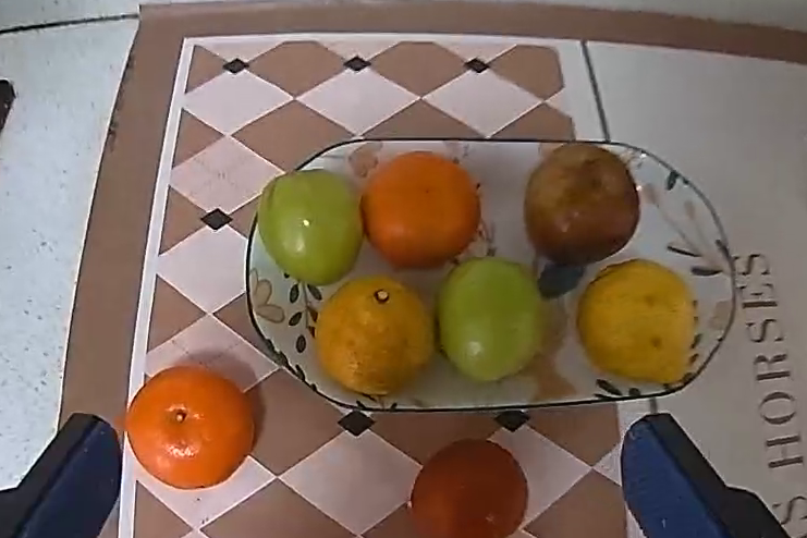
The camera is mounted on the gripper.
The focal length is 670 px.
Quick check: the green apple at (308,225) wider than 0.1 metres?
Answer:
No
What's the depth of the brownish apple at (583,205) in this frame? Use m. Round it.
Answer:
Approximately 0.33 metres
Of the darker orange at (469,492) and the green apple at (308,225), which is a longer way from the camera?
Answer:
The green apple
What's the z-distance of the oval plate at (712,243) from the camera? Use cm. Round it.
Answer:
Approximately 37 centimetres
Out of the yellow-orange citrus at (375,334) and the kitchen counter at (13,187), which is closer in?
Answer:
The yellow-orange citrus
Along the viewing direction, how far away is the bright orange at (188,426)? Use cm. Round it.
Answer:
Approximately 30 centimetres
